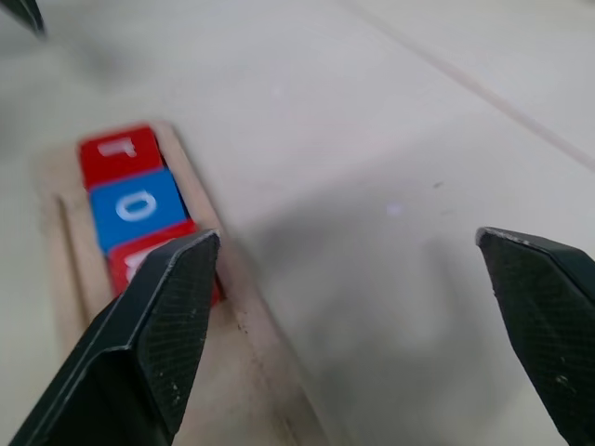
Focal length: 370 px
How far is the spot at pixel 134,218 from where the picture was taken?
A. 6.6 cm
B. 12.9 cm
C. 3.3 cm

B

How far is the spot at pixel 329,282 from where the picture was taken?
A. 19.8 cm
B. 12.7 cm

B

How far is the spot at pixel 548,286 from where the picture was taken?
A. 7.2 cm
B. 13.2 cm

A

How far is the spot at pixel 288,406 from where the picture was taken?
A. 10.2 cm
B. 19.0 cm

A

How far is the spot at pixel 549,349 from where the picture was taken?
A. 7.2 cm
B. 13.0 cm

A

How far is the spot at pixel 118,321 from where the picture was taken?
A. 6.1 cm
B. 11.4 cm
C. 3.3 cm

A

